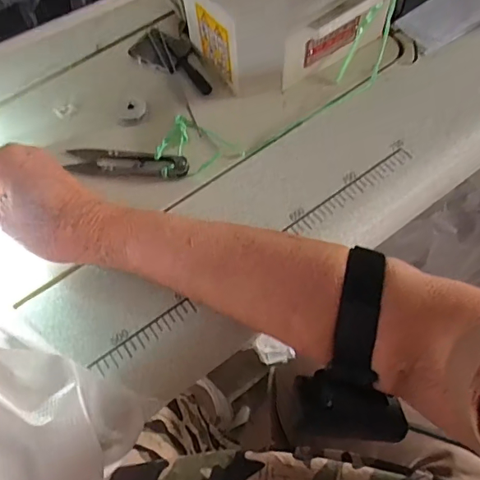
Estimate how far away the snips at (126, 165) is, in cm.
36.5
